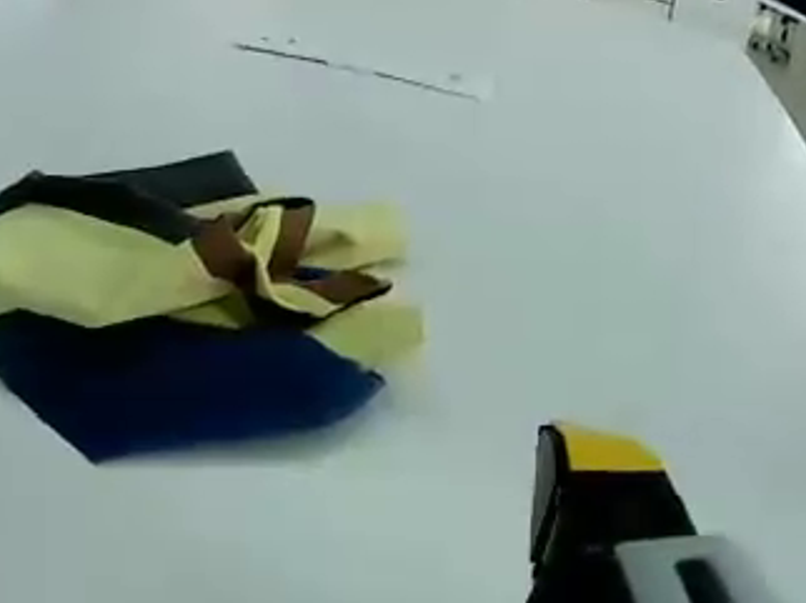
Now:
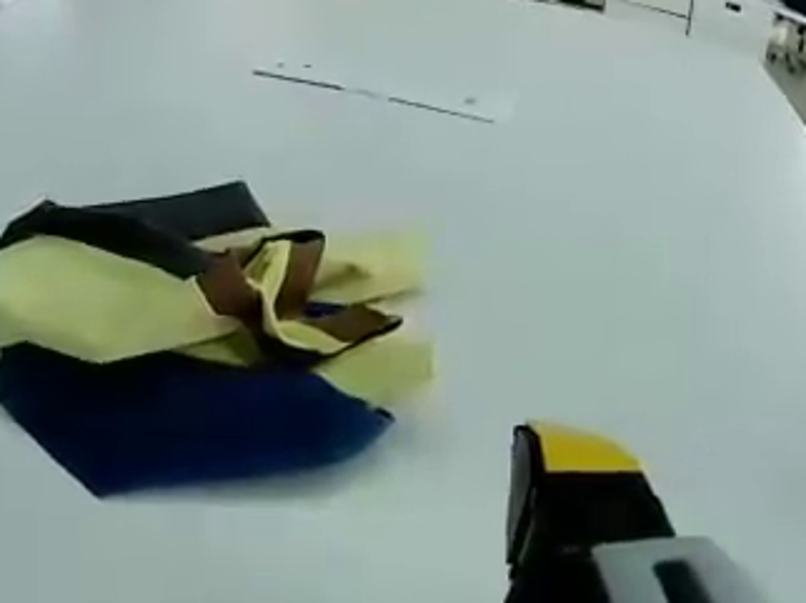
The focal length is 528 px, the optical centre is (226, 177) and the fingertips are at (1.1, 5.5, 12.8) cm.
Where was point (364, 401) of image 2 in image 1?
[356, 363]
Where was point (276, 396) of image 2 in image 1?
[269, 358]
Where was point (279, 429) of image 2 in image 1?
[271, 391]
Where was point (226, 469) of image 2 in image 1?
[219, 431]
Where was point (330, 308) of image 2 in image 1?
[321, 273]
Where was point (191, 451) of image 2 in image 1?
[185, 414]
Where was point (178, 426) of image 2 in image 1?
[173, 389]
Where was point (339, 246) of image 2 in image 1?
[327, 214]
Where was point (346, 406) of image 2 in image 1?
[338, 368]
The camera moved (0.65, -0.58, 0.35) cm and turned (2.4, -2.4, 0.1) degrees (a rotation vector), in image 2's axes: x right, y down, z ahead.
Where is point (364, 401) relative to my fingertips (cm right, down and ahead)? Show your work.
Same point in image 1: (356, 363)
Lens distortion: too large to triangulate
Depth by eye ≈ 20.1 cm
Right of the camera ≈ 5.7 cm
Down from the camera ≈ 9.4 cm
From the fingertips = (right, down, depth) - fingertips = (5.7, 9.4, 20.1) - (1.1, 5.5, 12.8) = (4.6, 3.9, 7.3) cm
Between the fingers? no
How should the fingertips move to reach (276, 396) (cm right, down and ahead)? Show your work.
Same point in image 1: (269, 358)
Lens distortion: too large to triangulate
Depth by eye ≈ 20.7 cm
Right of the camera ≈ 2.1 cm
Down from the camera ≈ 9.2 cm
From the fingertips = (right, down, depth) - fingertips = (2.1, 9.2, 20.7) - (1.1, 5.5, 12.8) = (1.0, 3.7, 7.9) cm
Between the fingers? no
